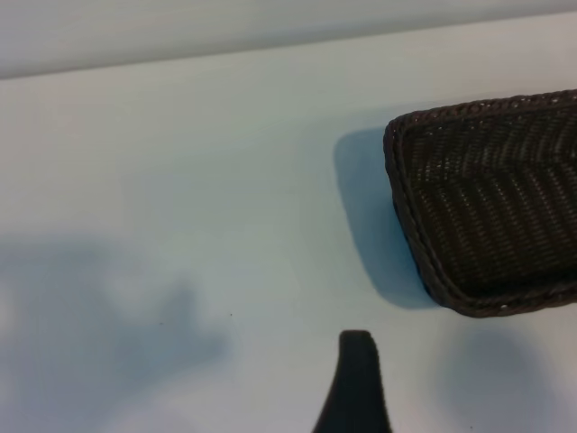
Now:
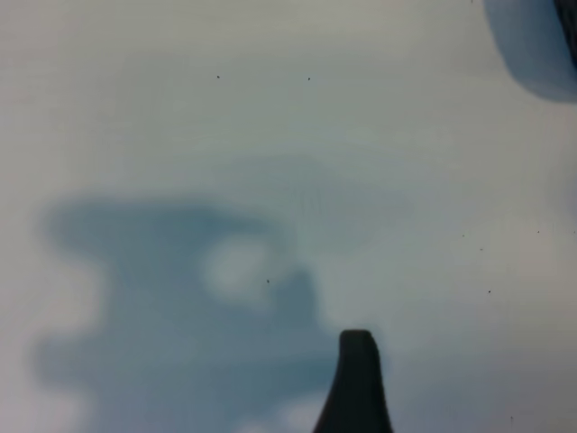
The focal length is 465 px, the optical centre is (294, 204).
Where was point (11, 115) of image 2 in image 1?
[10, 362]
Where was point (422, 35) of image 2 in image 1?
[307, 246]
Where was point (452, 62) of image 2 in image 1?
[329, 265]
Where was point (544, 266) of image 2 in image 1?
[402, 414]
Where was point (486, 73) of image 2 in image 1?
[353, 270]
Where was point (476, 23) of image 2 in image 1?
[343, 231]
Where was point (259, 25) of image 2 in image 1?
[190, 255]
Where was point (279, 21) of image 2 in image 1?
[204, 249]
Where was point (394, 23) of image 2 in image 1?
[286, 240]
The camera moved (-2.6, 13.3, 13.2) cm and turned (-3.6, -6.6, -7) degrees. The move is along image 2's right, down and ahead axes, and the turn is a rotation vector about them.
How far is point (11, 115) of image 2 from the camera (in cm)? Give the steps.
Match in image 1: (10, 362)
Lens distortion: small
Without the rotation = (10, 362) rotated by (3.6, 6.6, 7) degrees = (69, 292)
Shift in y = 292 - 115 = 177 px
Pixels from centre = 292 - 204 = 88 px
Depth = (focal length * move down - pixels from centre * move ahead) / shift = (465 * 13.3 - 88 * 13.2) / 177 = (6184.5 - 1161.6) / 177 = 5022.9 / 177 = 28.4 cm
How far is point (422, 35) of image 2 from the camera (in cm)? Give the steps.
Match in image 1: (307, 246)
Lens distortion: small
Without the rotation = (307, 246) rotated by (3.6, 6.6, 7) degrees = (357, 222)
Shift in y = 222 - 35 = 187 px
Pixels from centre = 222 - 204 = 18 px
Depth = (focal length * move down - pixels from centre * move ahead) / shift = (465 * 13.3 - 18 * 13.2) / 187 = (6184.5 - 237.6) / 187 = 5946.9 / 187 = 31.8 cm
